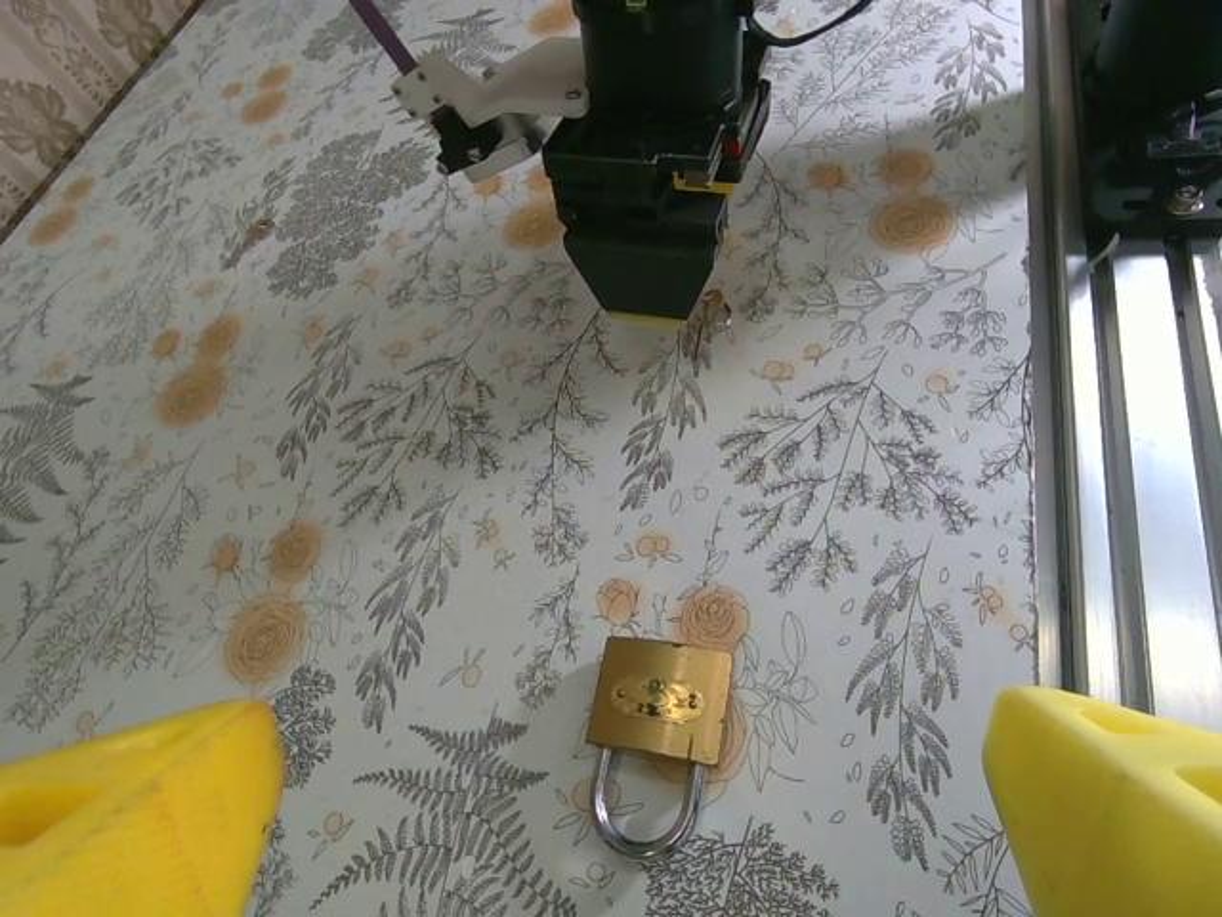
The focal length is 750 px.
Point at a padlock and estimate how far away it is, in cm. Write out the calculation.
Pixel: (663, 692)
Endpoints: (635, 859), (669, 642)
Size in pixels = √((669 - 635)² + (859 - 642)²) = 220 px
Real size ≈ 7.2 cm
Distance = focal length × real size / size in pixels = 750 × 7.2 / 220 = 24.5 cm
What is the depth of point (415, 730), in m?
0.292
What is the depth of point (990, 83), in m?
0.400
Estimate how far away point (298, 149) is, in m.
0.533
